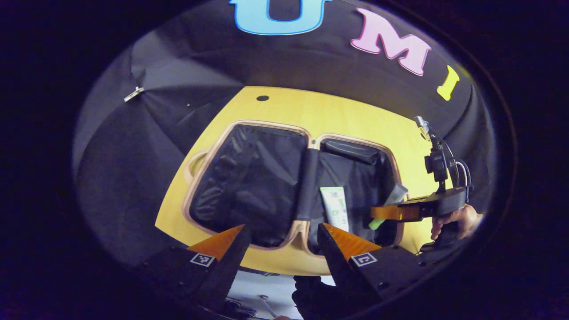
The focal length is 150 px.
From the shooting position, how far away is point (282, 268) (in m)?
0.216

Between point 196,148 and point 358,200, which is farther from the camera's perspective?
point 196,148

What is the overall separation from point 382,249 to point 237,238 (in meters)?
0.117

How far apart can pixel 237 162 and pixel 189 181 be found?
0.510 ft

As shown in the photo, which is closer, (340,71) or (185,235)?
(185,235)

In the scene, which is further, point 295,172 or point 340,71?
point 340,71

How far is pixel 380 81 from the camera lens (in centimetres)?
40.2

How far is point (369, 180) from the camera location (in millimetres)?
328

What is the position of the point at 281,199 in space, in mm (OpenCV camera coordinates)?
(-5, 87, 287)

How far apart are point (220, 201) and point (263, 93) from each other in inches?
22.26

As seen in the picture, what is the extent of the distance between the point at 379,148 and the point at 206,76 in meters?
0.766

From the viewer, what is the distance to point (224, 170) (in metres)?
0.318

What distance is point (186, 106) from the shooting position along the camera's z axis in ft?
1.681

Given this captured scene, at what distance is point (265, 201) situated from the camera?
285mm

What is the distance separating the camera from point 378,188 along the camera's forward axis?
0.313 meters

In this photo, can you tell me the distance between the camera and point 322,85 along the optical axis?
531 mm

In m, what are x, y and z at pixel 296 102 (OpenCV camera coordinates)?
(0.051, -0.293, 0.555)

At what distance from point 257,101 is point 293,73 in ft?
0.684

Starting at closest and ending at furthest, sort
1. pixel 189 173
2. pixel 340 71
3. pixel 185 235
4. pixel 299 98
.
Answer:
pixel 185 235
pixel 189 173
pixel 340 71
pixel 299 98

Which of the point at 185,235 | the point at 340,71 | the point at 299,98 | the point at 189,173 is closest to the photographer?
the point at 185,235

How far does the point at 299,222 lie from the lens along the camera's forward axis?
231 mm

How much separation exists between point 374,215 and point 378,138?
1.206 ft

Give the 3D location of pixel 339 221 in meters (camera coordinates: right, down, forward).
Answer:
(0.119, 0.143, 0.264)
